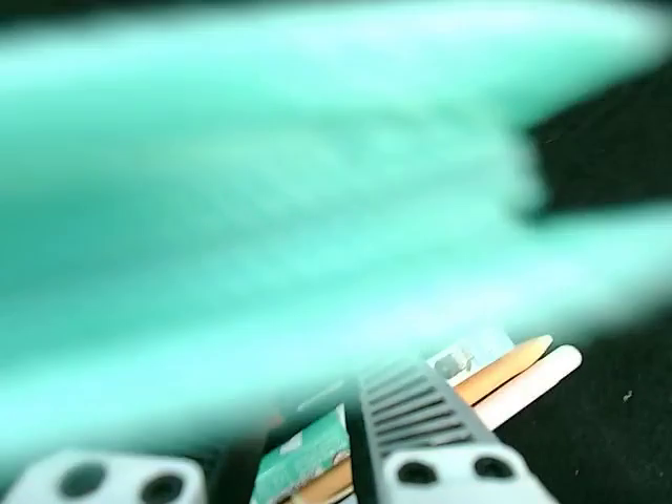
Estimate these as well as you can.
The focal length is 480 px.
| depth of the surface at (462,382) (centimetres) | 19.7 |
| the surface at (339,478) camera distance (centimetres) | 18.6 |
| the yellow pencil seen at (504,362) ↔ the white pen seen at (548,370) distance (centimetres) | 2.0 |
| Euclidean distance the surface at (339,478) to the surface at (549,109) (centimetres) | 18.5 |
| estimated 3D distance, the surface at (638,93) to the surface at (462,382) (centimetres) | 15.7 |
